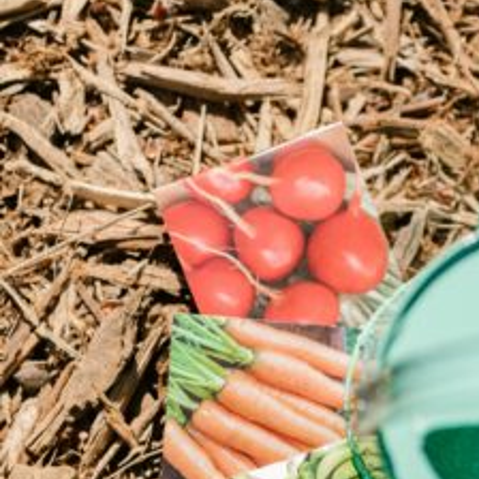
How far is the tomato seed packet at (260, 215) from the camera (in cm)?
80.2
